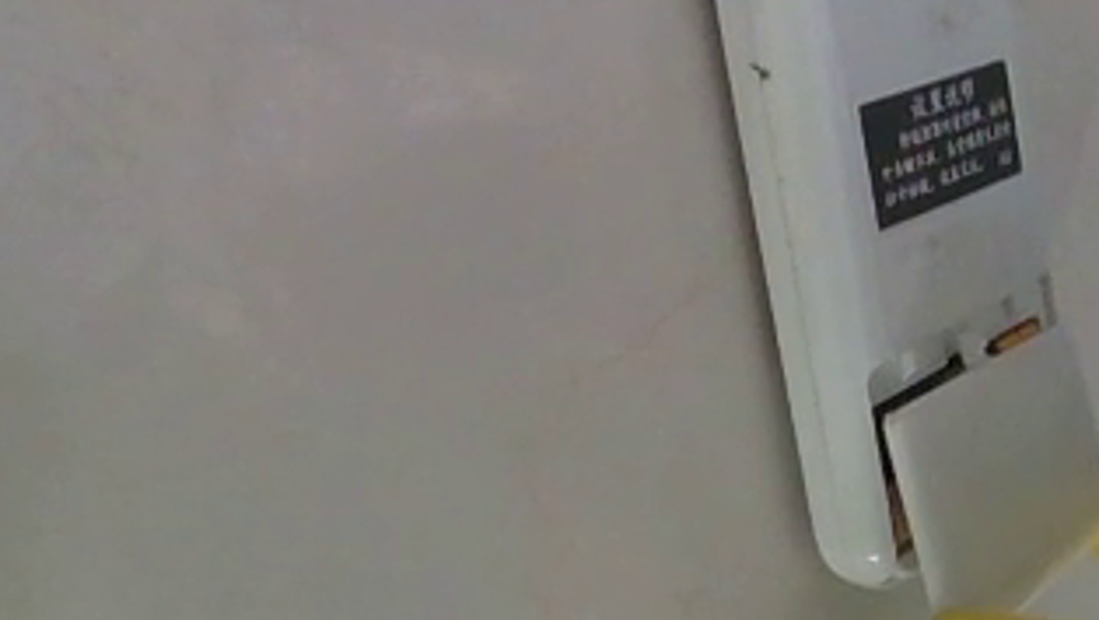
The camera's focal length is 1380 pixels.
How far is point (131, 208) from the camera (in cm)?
13.6
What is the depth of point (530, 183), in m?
0.168
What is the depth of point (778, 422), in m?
0.195
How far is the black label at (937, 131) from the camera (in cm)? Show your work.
Physical size: about 1.7 cm
Endpoints: (922, 85), (960, 198)
Size in pixels = sqrt((960 - 922)^2 + (198 - 85)^2) = 119 px
Distance from the camera = focal length * physical size / size in pixels = 1380 * 1.7 / 119 = 19.7 cm
